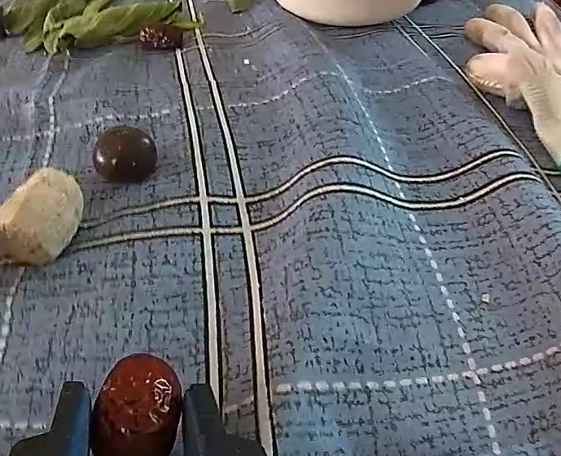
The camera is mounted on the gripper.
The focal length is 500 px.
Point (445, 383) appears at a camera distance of 14 centimetres.
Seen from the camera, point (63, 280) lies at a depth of 16 centimetres.
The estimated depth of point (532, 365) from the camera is 14 centimetres.
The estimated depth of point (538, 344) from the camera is 15 centimetres.
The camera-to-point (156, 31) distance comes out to 28 centimetres.
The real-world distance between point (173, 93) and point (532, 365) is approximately 21 centimetres.
